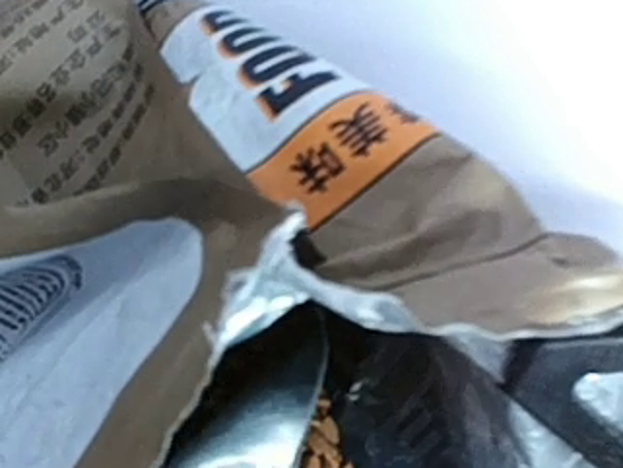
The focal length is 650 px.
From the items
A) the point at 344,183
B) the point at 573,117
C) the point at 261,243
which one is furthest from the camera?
the point at 573,117

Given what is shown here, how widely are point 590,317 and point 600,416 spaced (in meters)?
0.046

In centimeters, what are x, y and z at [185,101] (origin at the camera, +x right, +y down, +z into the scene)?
(-2.9, -3.1, 15.0)

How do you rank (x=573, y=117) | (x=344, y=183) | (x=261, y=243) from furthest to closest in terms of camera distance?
(x=573, y=117), (x=344, y=183), (x=261, y=243)

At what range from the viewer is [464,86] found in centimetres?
58.0

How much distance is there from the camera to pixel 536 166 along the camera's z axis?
587 mm

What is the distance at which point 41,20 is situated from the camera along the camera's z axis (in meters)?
0.186

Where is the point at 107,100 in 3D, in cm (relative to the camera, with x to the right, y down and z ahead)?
(-5.7, -3.9, 17.7)

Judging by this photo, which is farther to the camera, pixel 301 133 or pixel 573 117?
pixel 573 117

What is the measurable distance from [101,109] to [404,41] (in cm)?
45.2

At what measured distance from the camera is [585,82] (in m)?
0.551

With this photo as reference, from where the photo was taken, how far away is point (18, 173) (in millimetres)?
180

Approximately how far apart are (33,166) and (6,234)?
45mm

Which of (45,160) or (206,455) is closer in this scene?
(206,455)

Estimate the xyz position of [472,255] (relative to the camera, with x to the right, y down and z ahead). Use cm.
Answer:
(2.7, 0.3, 10.9)

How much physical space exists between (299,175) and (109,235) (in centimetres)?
4.4

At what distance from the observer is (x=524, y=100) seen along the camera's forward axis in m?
0.570

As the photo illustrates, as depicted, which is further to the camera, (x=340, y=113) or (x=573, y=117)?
(x=573, y=117)

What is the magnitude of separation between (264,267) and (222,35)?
0.286 ft

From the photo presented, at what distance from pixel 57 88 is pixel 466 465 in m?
0.161

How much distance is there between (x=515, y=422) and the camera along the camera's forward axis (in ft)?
0.485

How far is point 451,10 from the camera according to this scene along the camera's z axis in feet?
1.849

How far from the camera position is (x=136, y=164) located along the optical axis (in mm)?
164
